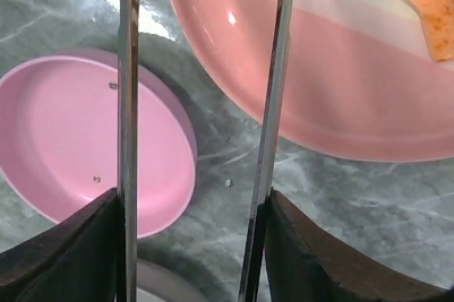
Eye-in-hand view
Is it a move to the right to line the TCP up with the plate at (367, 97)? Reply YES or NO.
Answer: YES.
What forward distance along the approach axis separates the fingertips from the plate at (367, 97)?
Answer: Roughly 7.1 cm.
